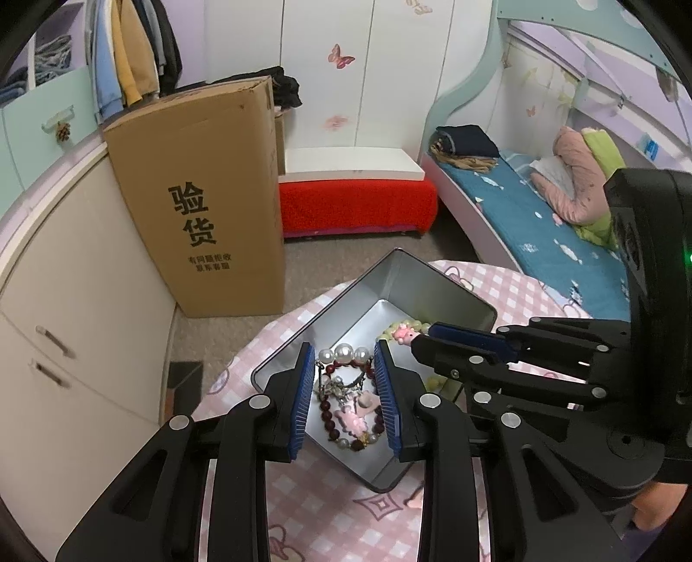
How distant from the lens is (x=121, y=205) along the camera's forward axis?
0.558 m

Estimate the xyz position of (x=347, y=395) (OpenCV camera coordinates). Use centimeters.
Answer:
(0.4, 8.0, 18.9)

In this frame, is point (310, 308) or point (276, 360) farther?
point (310, 308)

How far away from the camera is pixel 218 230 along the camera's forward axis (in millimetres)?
729

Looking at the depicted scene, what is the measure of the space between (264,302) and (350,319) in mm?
872

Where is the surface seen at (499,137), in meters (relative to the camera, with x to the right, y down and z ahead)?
(1.009, -0.962, 1.284)

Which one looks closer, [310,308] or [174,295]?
[310,308]

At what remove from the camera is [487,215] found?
0.927m

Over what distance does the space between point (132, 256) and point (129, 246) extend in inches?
1.35

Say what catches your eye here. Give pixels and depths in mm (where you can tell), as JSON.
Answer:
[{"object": "open silver tin box", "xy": [437, 283], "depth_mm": 196}, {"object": "bed", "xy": [540, 225], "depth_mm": 923}, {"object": "pink pig charm", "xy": [402, 333], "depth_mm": 225}, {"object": "dark red bead bracelet", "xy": [328, 412]}, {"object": "tall cardboard box", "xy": [203, 202], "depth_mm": 645}]

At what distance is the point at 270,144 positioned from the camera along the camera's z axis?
685 millimetres

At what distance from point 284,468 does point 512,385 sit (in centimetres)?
15.6

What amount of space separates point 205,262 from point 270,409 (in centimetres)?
86.6

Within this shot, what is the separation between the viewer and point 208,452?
64 millimetres

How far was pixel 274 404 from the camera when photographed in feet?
0.252

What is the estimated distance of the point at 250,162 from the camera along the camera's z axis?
1.927ft

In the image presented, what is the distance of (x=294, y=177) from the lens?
3.470 ft
